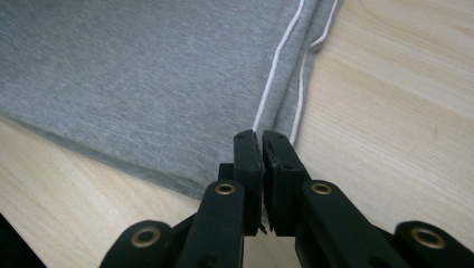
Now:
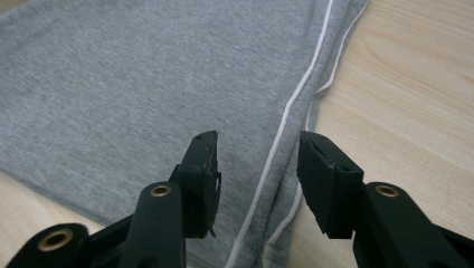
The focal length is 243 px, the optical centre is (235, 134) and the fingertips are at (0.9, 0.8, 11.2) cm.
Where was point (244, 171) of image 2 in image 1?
[243, 116]
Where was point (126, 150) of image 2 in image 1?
[136, 104]
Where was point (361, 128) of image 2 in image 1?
[355, 79]
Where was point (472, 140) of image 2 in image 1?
[462, 84]
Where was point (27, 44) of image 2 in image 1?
[40, 15]
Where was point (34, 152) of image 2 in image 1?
[55, 109]
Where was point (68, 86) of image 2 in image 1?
[80, 53]
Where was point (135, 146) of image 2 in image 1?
[144, 101]
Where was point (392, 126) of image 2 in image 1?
[385, 76]
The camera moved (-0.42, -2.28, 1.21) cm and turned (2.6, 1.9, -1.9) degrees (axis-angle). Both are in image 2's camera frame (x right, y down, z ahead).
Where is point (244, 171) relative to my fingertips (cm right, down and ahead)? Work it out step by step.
Same point in image 1: (243, 116)
Lens distortion: small
With the camera's turn undone = (243, 116) rotated by (-2.6, -1.9, 1.9) degrees = (235, 127)
Disparity in y = 127 - 171 = -44 px
Pixels from centre = 127 - 134 = -7 px
Depth = (focal length * move down - pixels from centre * move ahead) / disparity = (243 * (-2.28) - (-7) * 1.21) / (-44) = (-554.04 - (-8.47)) / (-44) = -545.57 / (-44) = 12.4 cm
Right of the camera = (x - centre x) * depth / focal length = (244 - 235) * 12.4 / 243 = 0.5 cm
Down from the camera = (y - centre y) * depth / focal length = (171 - 134) * 12.4 / 243 = 1.9 cm
From the fingertips = (right, down, depth) - fingertips = (0.5, 1.9, 12.4) - (0.9, 0.8, 11.2) = (-0.4, 1.1, 1.2) cm
Between the fingers? maybe
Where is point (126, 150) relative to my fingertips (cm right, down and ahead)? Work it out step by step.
Same point in image 1: (136, 104)
Lens distortion: small
With the camera's turn undone = (136, 104) rotated by (-2.6, -1.9, 1.9) degrees = (128, 111)
Disparity in y = 111 - 150 = -39 px
Pixels from centre = 111 - 134 = -23 px
Depth = (focal length * move down - pixels from centre * move ahead) / disparity = (243 * (-2.28) - (-23) * 1.21) / (-39) = (-554.04 - (-27.83)) / (-39) = -526.21 / (-39) = 13.5 cm
Right of the camera = (x - centre x) * depth / focal length = (126 - 235) * 13.5 / 243 = -6.1 cm
Down from the camera = (y - centre y) * depth / focal length = (150 - 134) * 13.5 / 243 = 0.9 cm
From the fingertips = (right, down, depth) - fingertips = (-6.1, 0.9, 13.5) - (0.9, 0.8, 11.2) = (-7.0, 0.1, 2.3) cm
Between the fingers? no
